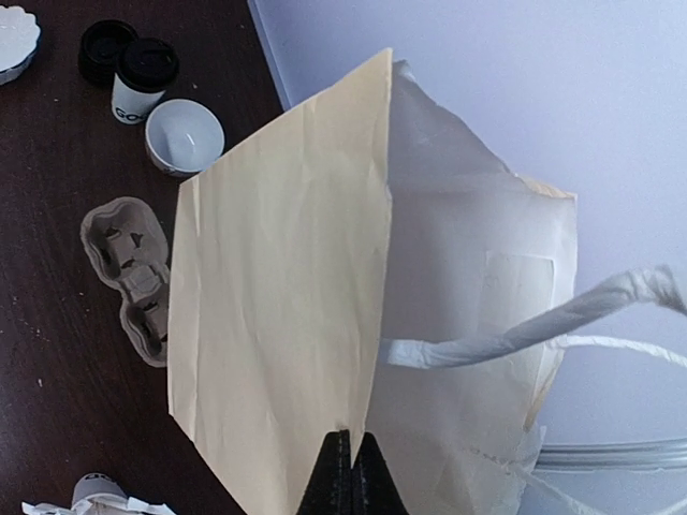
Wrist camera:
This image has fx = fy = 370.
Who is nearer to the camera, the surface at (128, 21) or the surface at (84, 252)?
surface at (84, 252)
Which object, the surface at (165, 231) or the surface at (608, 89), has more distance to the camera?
surface at (165, 231)
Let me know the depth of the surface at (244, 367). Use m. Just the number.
0.164
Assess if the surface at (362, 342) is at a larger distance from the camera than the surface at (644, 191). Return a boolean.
False
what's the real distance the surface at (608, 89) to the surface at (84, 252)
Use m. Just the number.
0.687
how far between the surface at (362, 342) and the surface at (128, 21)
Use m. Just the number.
0.679
